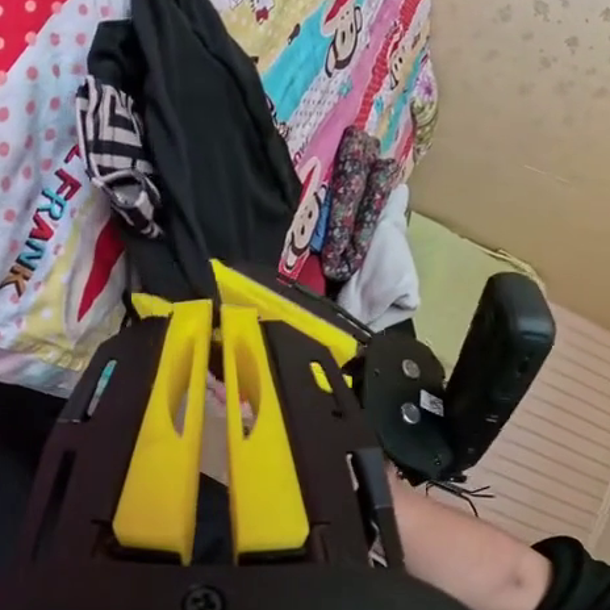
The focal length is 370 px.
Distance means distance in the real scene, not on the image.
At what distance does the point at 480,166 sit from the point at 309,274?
5.217ft

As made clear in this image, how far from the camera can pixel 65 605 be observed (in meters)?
0.036

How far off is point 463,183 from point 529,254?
76.8cm

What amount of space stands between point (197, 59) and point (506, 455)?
9.968ft

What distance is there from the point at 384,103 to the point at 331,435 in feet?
3.621

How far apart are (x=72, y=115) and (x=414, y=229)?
2436 mm

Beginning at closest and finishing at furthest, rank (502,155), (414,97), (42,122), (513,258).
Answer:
(42,122) → (414,97) → (502,155) → (513,258)

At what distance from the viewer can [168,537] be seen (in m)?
0.056

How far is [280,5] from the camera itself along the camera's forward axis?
368 millimetres

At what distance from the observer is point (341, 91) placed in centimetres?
64.2

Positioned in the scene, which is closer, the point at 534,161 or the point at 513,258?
the point at 534,161

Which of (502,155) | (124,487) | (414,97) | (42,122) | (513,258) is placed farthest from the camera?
(513,258)

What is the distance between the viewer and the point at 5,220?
6.58 inches

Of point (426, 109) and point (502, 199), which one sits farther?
point (502, 199)

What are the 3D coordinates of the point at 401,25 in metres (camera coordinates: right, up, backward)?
(0.327, 0.808, -0.916)

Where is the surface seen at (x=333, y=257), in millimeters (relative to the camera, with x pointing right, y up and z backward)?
(60, 99, -772)

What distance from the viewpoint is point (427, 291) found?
2.357m

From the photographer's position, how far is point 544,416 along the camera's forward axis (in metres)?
2.513

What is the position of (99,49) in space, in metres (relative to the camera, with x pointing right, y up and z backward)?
(-0.121, 0.167, -0.179)

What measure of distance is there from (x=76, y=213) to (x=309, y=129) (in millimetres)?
476

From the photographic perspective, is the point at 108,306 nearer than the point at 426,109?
Yes

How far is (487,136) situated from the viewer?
1641mm

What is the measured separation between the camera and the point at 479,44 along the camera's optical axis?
120.6cm
